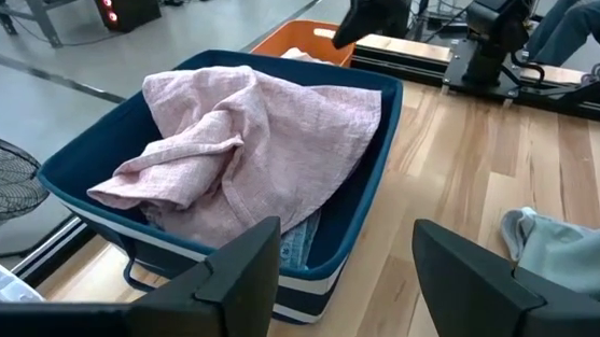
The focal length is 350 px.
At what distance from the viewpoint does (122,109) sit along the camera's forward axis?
15.05 inches

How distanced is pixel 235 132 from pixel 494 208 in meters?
0.331

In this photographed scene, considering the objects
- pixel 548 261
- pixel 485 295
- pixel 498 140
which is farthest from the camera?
pixel 498 140

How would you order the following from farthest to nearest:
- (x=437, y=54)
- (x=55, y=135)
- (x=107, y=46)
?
(x=107, y=46)
(x=55, y=135)
(x=437, y=54)

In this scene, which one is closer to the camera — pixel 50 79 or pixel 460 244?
pixel 460 244

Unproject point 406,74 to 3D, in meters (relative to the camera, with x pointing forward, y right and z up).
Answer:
(0.674, 0.208, 0.182)

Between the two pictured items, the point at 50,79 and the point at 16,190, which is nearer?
the point at 16,190

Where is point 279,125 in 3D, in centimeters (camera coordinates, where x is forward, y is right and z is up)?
(38.7, -2.2, 4.7)

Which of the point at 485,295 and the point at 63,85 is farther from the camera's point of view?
the point at 63,85

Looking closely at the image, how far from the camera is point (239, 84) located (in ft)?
1.212

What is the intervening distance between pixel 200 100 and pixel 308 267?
0.672ft

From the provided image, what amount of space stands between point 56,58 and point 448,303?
3.366m

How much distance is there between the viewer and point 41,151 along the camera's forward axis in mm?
1911

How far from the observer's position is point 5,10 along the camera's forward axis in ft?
9.466

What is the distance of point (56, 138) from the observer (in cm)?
199.7

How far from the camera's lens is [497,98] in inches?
23.62

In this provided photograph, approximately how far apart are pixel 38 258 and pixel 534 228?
21.28 inches

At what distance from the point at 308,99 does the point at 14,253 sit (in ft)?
5.275

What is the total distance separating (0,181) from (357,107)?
1476 millimetres

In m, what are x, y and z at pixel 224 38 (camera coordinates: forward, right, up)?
(2.949, -0.620, 1.078)

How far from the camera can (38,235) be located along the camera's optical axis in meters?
1.493

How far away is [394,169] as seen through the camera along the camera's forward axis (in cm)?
48.8

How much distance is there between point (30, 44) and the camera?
9.609 ft
